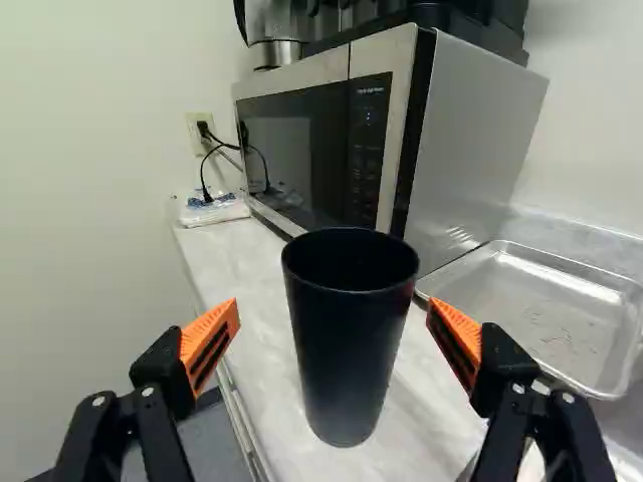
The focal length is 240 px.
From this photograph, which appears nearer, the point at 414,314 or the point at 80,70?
the point at 414,314

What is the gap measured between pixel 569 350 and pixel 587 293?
0.182 m

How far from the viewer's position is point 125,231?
2.221ft

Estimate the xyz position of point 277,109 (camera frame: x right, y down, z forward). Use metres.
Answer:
(-0.091, -0.247, 0.416)

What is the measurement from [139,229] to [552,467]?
0.894 meters

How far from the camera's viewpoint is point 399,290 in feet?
0.414

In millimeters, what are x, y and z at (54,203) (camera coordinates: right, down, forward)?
(-684, -121, 576)

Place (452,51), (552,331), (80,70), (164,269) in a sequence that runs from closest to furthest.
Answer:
(452,51), (552,331), (80,70), (164,269)

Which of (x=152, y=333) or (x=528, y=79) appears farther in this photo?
(x=152, y=333)

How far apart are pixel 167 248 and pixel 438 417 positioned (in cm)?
82.4

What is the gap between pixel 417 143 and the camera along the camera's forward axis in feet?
0.820

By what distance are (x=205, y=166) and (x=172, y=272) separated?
0.363 meters

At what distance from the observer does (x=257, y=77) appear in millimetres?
443

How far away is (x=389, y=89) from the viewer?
0.764 ft

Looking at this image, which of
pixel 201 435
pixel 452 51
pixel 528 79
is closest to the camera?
pixel 452 51

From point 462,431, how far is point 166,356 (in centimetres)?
24.7

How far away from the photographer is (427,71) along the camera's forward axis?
22.0cm

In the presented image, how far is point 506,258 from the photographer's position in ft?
1.648

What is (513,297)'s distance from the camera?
384mm

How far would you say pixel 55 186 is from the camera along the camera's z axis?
56.6 cm

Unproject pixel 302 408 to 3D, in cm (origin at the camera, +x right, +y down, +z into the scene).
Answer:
(-2.7, 15.3, 23.4)

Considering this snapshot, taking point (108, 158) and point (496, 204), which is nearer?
point (496, 204)

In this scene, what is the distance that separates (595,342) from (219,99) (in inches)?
36.89
